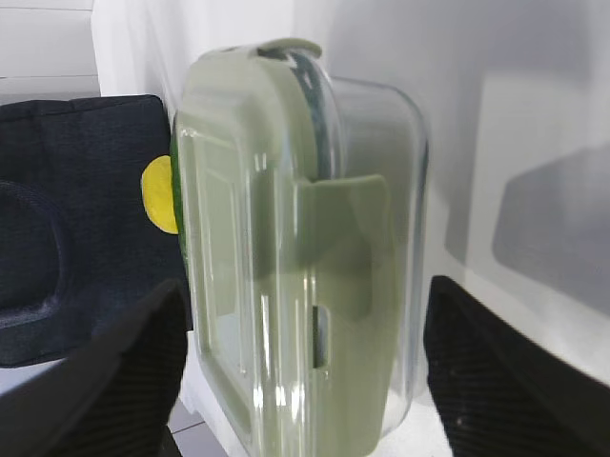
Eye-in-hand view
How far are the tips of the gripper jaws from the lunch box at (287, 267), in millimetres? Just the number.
13
